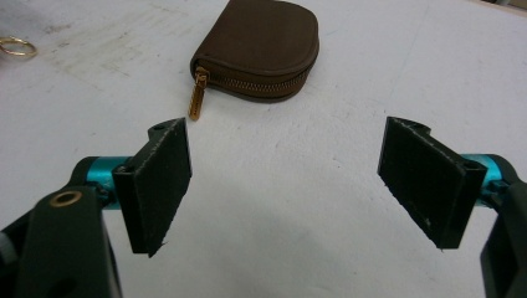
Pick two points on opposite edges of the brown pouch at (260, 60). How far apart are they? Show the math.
Real size: about 8.7 cm
Edge pixels: (192, 60), (315, 60)
Size in the image = 315 - 192 = 123 px
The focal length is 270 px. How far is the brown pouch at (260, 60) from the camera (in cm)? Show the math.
Depth = focal length * real size / size in the image = 270 * 8.7 / 123 = 19.1 cm
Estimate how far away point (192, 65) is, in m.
0.193
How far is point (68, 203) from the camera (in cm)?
6.3
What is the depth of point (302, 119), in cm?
19.0
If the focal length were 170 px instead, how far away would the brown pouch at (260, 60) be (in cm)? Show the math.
Depth = focal length * real size / size in the image = 170 * 8.7 / 123 = 12.0 cm
